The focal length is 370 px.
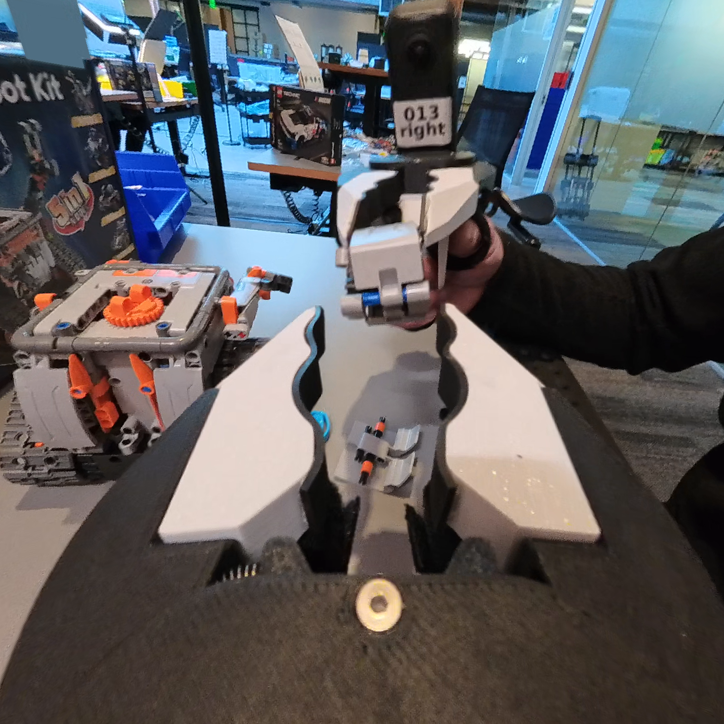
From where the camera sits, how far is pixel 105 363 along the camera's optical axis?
0.700ft

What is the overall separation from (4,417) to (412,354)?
1.118 ft

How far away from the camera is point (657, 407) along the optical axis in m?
1.509

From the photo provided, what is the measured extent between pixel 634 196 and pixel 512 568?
454.1 cm

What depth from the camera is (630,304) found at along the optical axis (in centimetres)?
34.8

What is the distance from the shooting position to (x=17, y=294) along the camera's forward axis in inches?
12.39

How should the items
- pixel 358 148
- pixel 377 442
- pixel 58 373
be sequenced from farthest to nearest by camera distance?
pixel 358 148
pixel 377 442
pixel 58 373

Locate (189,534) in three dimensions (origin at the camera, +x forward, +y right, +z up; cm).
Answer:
(6.4, -2.8, -2.8)

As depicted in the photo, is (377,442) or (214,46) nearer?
(377,442)

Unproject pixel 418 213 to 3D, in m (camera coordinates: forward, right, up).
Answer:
(0.234, 0.037, 0.096)

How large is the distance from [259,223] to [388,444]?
9.683 ft

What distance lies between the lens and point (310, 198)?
9.950ft

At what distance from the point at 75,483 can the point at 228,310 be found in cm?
15.2

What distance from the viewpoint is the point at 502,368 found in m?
0.097

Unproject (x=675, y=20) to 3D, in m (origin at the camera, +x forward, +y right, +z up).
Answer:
(2.359, 2.179, 2.376)

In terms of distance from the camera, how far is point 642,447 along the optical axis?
1329 millimetres

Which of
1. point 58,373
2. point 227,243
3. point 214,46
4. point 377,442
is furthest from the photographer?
point 214,46

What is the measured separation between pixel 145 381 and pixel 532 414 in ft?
0.639

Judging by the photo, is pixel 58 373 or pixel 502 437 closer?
pixel 502 437

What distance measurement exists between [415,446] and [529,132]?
508.1 centimetres

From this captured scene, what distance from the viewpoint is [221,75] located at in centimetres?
467.6

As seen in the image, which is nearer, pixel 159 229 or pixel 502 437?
pixel 502 437

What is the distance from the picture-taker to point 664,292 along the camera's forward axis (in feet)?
1.094
